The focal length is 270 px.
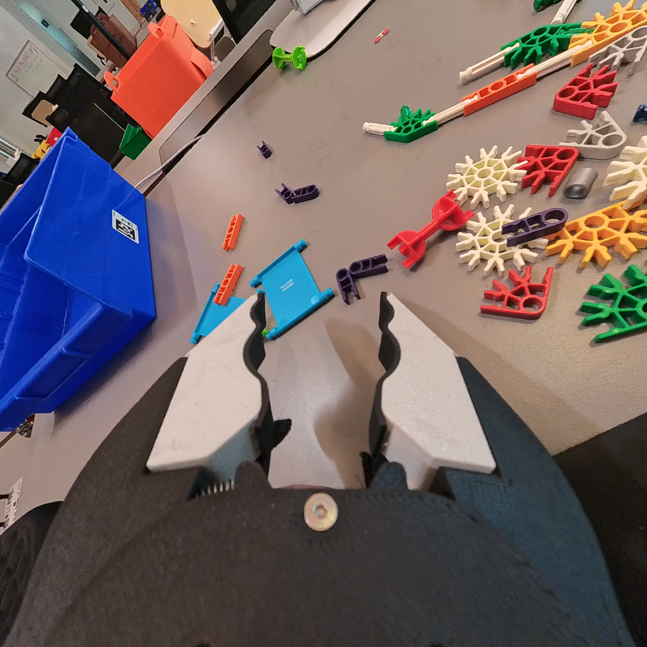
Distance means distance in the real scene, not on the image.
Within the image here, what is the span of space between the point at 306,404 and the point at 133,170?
1.925 feet

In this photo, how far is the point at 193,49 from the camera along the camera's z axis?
4.351 ft

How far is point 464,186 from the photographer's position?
0.502ft

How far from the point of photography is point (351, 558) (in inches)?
1.72

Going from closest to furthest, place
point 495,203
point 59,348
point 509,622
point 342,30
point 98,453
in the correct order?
point 509,622, point 98,453, point 495,203, point 59,348, point 342,30

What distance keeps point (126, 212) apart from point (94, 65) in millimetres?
6566

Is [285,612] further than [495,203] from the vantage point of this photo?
No

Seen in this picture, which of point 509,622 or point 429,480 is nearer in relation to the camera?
point 509,622

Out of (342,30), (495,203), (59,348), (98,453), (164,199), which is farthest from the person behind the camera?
(164,199)

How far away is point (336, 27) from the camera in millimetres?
298

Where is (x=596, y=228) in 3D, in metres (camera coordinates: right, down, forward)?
(0.115, -0.040, 0.114)

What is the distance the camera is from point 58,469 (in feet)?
0.876

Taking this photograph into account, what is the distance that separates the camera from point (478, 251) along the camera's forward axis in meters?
0.135

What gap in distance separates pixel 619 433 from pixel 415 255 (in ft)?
0.347

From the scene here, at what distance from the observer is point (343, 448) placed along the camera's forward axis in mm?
140

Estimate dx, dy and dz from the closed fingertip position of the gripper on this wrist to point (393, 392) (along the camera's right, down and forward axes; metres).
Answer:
(0.020, 0.035, -0.074)

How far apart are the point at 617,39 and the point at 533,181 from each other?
87mm

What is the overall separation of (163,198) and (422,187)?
367mm

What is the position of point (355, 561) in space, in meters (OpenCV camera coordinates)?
(0.005, 0.038, 0.043)

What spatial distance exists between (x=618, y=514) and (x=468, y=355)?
66 mm

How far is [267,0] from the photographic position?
988mm

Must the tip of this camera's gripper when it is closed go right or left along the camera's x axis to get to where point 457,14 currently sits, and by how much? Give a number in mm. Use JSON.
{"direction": "right", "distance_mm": 105}

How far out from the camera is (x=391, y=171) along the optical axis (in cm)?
19.1

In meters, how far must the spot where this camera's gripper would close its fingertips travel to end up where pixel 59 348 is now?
0.248

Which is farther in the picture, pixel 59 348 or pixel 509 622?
pixel 59 348

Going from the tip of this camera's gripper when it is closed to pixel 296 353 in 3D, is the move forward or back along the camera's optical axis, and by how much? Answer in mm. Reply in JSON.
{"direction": "forward", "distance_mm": 25}

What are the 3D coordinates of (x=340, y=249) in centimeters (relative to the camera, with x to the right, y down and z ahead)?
(1.2, -5.1, 18.9)
